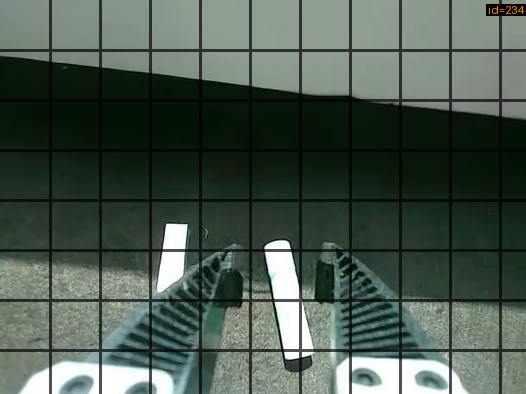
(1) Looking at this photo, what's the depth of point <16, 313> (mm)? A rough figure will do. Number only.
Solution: 261
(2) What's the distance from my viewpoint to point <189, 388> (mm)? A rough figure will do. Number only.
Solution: 85
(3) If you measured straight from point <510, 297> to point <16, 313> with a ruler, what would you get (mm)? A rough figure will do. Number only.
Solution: 359
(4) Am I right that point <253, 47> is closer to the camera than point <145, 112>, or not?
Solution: yes
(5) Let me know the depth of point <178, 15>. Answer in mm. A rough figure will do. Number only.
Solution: 286
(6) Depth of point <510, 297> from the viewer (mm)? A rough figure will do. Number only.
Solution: 297
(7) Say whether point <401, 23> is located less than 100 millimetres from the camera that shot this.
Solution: no
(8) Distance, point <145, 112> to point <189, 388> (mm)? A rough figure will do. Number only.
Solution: 309
